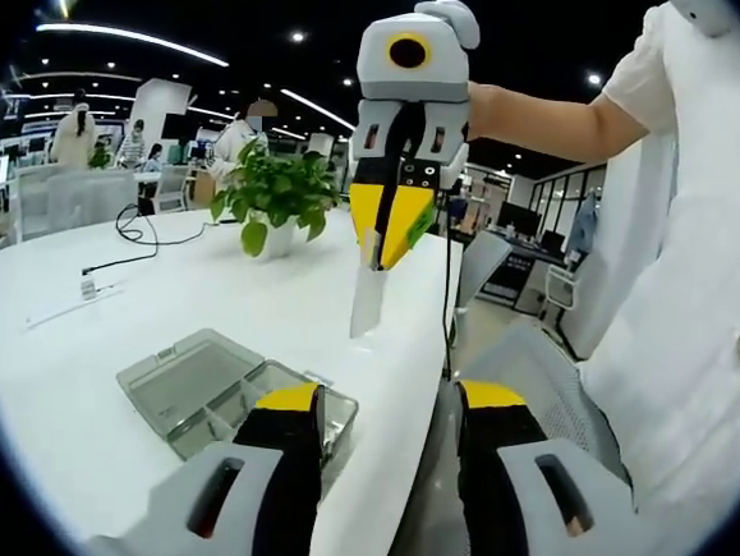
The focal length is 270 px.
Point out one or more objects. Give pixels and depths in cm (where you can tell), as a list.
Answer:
- open clear plastic box [235,389]
- potted plant [274,196]: 62.9 cm
- small clear divider [368,303]

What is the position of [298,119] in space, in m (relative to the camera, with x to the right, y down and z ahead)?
(-1.581, -3.340, 4.879)

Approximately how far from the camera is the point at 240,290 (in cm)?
51.0

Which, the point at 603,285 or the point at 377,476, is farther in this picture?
the point at 603,285

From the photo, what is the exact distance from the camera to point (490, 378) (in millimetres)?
283

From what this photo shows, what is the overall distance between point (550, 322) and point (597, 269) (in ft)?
2.819

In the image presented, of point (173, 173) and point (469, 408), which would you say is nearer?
point (469, 408)

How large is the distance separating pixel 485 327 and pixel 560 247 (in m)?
1.640

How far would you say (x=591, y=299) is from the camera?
182.4 centimetres

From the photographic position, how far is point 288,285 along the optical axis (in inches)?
23.08

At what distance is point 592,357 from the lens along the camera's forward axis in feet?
0.534

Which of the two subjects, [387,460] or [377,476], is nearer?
[377,476]

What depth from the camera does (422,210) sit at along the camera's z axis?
13.8 centimetres

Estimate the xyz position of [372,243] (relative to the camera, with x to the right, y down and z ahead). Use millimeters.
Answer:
(1, -18, 140)

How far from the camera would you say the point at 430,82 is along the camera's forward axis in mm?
142

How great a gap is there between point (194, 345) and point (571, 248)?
300.9 centimetres

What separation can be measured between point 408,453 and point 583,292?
2614 mm

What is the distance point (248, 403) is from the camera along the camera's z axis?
0.836 ft
